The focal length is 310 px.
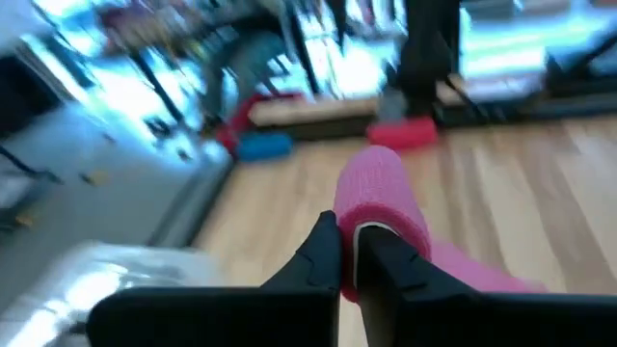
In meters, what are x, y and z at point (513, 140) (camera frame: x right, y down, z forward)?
(0.331, -0.060, 0.506)

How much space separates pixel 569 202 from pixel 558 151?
0.10 meters

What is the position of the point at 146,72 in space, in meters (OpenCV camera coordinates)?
(-1.507, -0.952, 2.816)

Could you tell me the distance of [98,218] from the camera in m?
2.33

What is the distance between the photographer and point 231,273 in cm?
47.0

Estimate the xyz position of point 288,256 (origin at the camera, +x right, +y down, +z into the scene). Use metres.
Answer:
(-0.034, 0.119, 0.464)

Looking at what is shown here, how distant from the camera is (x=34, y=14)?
3.62 metres

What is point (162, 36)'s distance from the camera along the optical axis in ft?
6.98

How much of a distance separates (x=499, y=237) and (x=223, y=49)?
8.718 feet

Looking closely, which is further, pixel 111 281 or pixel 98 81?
pixel 98 81

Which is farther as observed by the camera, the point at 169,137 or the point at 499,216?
the point at 169,137

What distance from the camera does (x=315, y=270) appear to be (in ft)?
0.21

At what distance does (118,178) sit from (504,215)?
3.01 m

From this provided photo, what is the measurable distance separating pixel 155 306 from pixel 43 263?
2.82m

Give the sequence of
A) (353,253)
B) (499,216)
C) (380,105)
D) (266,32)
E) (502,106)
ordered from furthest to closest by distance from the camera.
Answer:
(266,32) > (380,105) > (502,106) > (499,216) > (353,253)

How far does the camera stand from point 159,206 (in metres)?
2.22

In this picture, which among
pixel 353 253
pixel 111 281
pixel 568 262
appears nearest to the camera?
pixel 353 253

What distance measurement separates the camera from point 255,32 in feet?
8.06

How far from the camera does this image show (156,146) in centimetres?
296.3

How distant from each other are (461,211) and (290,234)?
0.25 meters

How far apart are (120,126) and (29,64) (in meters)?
1.53

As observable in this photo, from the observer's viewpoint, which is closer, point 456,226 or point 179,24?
point 456,226

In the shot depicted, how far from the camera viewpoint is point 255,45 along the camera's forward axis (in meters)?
2.43
